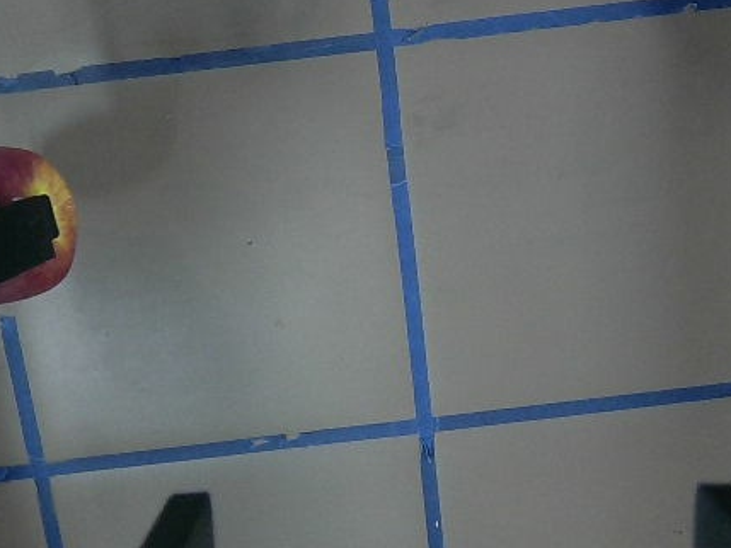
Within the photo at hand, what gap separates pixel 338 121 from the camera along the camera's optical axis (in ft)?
1.495

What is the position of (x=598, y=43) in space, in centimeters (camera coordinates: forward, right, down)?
(44.2, 13.5, -13.3)

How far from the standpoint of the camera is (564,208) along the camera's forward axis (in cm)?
46.7

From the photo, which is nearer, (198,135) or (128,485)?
(198,135)

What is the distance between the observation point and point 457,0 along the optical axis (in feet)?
1.434

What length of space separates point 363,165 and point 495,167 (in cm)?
7.8

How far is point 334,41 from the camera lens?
1.457ft

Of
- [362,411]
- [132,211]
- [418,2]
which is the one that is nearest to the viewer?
[418,2]

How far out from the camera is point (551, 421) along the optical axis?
0.503m

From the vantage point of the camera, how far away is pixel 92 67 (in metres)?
0.450

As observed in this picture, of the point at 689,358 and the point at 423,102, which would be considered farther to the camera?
the point at 689,358

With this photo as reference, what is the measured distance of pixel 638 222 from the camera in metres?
0.469

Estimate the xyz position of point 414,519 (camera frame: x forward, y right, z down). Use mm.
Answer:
(522, 32, 159)

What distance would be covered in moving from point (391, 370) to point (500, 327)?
7.3cm

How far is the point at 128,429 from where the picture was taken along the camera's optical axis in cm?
50.8

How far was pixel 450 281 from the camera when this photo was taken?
1.575ft

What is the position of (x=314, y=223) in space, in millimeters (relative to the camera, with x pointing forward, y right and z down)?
(472, -30, -30)

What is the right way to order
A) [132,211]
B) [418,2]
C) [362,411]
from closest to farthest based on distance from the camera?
[418,2]
[132,211]
[362,411]

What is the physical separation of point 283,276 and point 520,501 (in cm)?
21.2

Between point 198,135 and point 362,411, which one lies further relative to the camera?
point 362,411

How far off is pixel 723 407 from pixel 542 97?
0.230m

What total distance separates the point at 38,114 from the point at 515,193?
0.282 m

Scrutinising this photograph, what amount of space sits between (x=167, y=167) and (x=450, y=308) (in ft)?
0.621
